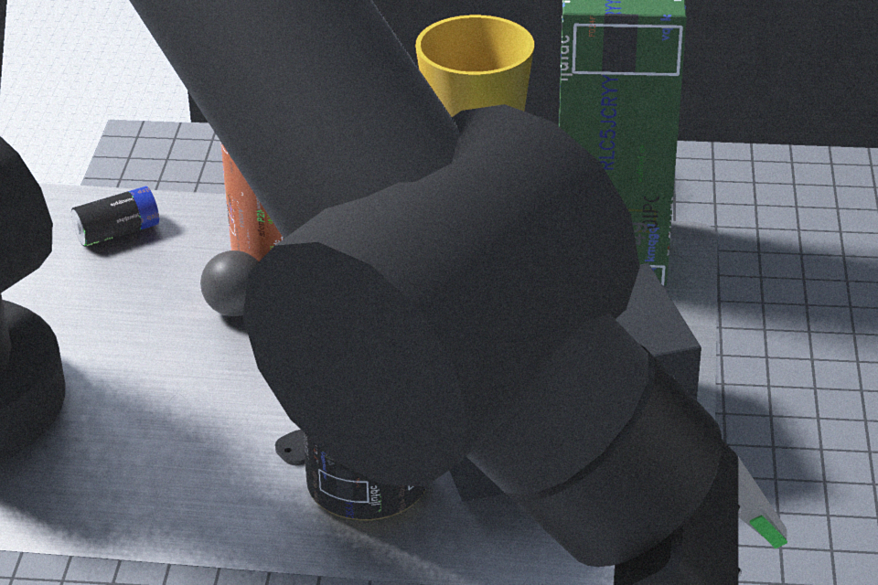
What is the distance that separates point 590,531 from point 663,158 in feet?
1.548

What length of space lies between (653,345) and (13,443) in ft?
1.160

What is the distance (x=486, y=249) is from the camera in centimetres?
63.2

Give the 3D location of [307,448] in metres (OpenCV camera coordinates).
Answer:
(-0.069, 0.082, 1.009)

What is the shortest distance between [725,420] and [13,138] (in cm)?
171.8

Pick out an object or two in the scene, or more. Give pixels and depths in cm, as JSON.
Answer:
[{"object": "box", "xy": [627, 104], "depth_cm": 110.5}, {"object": "ball", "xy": [227, 281], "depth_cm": 113.6}]

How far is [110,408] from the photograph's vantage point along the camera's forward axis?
3.596ft

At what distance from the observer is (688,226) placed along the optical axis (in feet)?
4.043

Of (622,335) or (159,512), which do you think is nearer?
(622,335)

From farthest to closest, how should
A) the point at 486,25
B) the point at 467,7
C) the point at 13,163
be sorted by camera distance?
the point at 467,7, the point at 486,25, the point at 13,163

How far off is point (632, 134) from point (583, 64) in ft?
0.181

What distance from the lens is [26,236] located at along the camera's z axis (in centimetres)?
102.4

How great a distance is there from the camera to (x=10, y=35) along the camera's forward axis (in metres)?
2.833

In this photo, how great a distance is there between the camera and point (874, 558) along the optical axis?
99.4 centimetres

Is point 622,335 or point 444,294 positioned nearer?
point 444,294

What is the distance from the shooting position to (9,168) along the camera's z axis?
1.018 m

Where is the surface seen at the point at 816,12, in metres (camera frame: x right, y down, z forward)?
(0.304, -0.226, 1.551)

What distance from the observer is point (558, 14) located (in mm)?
1573
